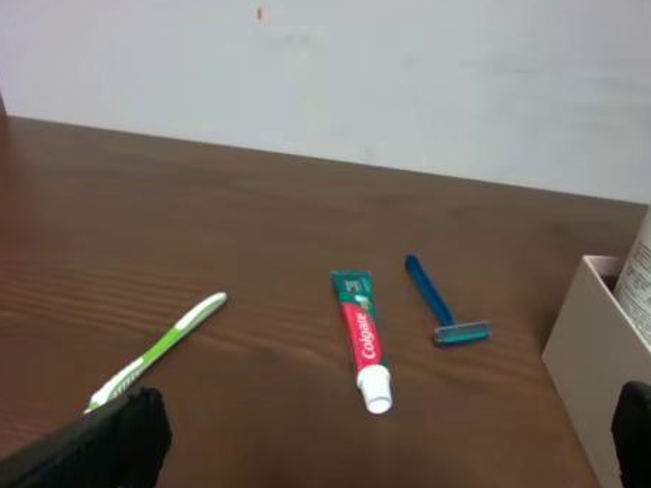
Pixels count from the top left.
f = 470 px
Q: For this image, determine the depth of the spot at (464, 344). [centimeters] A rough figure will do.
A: Approx. 35 cm.
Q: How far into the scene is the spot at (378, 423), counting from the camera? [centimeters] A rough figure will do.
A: Approx. 29 cm.
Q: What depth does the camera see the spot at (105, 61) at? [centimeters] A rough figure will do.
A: Approx. 62 cm.
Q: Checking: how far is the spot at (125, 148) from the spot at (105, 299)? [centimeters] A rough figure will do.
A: Approx. 31 cm.
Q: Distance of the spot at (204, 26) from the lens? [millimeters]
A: Approx. 570 mm.
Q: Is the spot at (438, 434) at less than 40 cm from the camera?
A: Yes.
